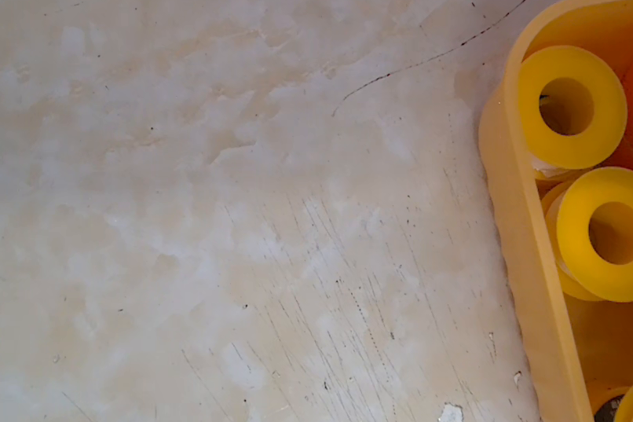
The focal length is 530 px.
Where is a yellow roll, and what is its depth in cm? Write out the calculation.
Location: (570, 94)
Endpoints: (556, 47), (588, 167)
Apparent span = sqrt((588 - 556)^2 + (167 - 47)^2) = 124 px
True span: about 5.6 cm
Distance = focal length * true span / apparent span = 530 * 5.6 / 124 = 23.9 cm
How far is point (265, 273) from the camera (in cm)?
26.9
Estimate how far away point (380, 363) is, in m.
0.265
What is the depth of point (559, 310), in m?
0.213
